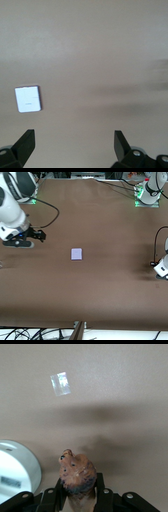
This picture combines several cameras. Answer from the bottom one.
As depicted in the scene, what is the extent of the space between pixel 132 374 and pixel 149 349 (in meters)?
0.037

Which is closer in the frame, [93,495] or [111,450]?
[93,495]

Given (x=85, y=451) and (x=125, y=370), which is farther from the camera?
(x=85, y=451)

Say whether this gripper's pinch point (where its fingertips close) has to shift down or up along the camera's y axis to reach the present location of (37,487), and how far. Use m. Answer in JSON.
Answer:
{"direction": "down", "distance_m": 0.040}

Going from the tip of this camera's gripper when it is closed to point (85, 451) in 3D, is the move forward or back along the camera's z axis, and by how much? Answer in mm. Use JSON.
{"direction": "forward", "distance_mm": 61}

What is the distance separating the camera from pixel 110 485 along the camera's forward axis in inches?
9.22

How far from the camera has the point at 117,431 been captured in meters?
0.210

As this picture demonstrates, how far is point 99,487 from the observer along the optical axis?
0.126 meters

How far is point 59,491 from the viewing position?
123 millimetres

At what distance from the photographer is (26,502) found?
104 millimetres

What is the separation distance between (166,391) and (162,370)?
2.9cm

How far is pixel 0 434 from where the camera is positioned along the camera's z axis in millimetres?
235

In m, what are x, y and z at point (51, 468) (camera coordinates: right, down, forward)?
(-0.056, 0.072, 0.240)

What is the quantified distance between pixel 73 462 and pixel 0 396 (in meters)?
0.173

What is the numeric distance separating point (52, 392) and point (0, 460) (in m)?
0.128

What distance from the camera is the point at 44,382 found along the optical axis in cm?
20.5

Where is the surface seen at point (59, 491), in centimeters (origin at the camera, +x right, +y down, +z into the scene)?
(-2.2, 5.8, 12.3)

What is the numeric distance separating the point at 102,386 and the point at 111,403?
28 mm

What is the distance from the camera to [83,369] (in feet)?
0.635

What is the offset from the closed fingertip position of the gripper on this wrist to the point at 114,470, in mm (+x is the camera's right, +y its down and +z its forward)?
(55, 9, 63)

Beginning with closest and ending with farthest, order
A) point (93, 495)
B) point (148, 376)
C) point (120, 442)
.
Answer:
1. point (93, 495)
2. point (148, 376)
3. point (120, 442)

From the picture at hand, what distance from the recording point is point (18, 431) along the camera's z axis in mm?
230

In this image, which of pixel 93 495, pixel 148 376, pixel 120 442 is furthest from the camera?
pixel 120 442

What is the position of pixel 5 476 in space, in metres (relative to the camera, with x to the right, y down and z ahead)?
(-0.124, 0.076, 0.217)

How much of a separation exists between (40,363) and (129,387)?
0.134 m

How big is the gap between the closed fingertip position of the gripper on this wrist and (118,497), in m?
0.059

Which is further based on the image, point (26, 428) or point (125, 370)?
point (26, 428)
